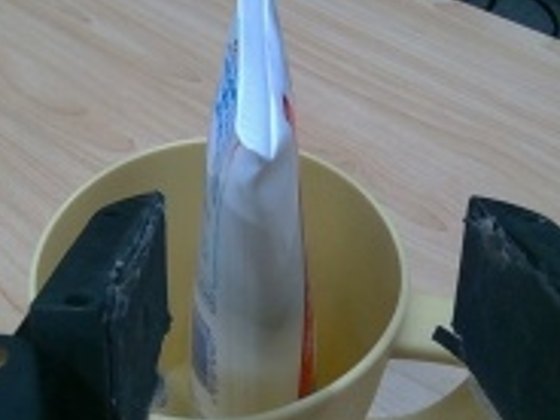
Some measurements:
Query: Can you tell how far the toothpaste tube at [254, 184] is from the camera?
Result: 0.099m
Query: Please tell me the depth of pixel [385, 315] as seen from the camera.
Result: 0.162m
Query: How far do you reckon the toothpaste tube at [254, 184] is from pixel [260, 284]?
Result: 0.030m
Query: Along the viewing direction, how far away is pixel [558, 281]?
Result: 0.078m
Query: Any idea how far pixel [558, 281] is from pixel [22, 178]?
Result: 0.286m
